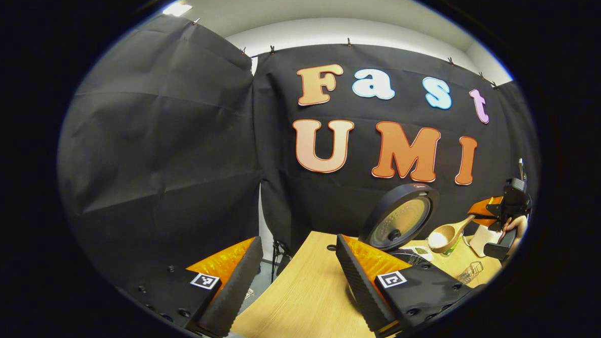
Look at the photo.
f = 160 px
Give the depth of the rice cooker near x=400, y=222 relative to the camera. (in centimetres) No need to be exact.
Looks like 36 cm.
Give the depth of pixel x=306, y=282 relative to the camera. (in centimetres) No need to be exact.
44 cm.
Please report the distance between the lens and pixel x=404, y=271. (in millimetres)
64 mm from the camera.
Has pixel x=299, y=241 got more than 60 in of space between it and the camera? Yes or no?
No.
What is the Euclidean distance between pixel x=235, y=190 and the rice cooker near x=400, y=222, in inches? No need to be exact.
Around 30 in, point to point.
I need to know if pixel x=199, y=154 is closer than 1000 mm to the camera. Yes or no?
Yes.
